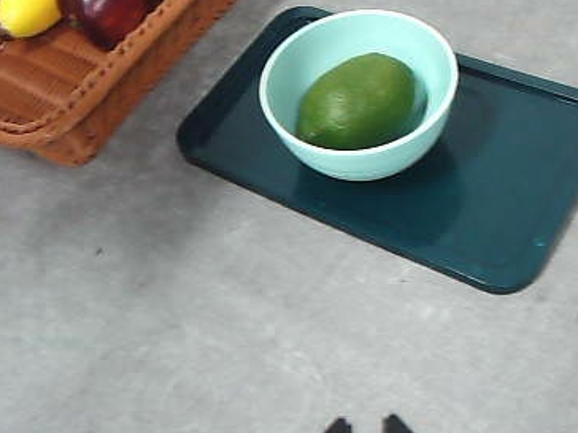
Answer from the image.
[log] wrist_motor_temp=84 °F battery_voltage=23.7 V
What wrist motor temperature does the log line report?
The log line reports a wrist motor temperature of 84 °F.
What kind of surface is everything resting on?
Everything is resting on a mottled grey surface that looks like concrete.
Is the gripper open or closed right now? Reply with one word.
Open
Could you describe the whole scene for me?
A pale teal bowl holding a green, mango- or avocado-like fruit sits on a dark teal tray. In the upper left corner, part of a brown woven basket holds a yellow item and a dark red one. The tips of a gripper just show at the bottom edge, over a mottled grey surface.
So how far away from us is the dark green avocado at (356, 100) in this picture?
43.0 centimetres.
